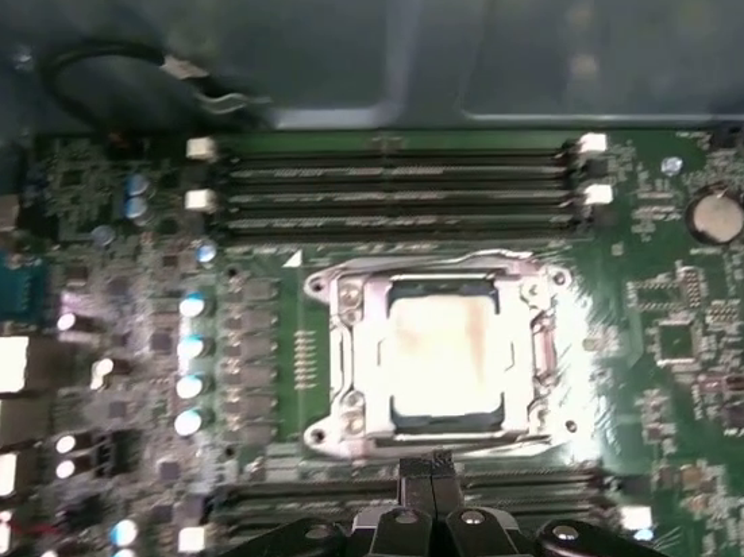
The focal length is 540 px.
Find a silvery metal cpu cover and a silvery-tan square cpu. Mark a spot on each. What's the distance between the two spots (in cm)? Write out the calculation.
Silvery metal cpu cover: pixel (439, 269), depth ≈ 20.5 cm
Silvery-tan square cpu: pixel (440, 358), depth ≈ 19.5 cm
Offset across the image ≈ 3.2 cm
Depth offset = 20.5 - 19.5 = 1.0 cm
Distance = √(offset across the image² + depth offset²) = √(3.2² + 1.0²) = 3.4 cm
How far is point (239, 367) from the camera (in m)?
0.20
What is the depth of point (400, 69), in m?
0.18
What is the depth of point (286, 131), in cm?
21.6
